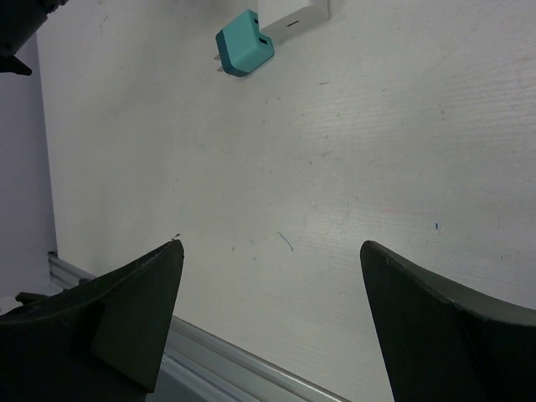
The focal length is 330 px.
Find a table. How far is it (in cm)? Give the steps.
Location: (272, 244)
Edges: (286, 41), (286, 369)
Apparent size = 369 - 41 = 328 px
Physical size ≈ 31.3 cm
Depth = focal length * physical size / apparent size = 330 * 31.3 / 328 = 31.5 cm
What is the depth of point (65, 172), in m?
0.664
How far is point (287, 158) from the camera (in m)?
0.302
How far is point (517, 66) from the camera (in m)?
0.189
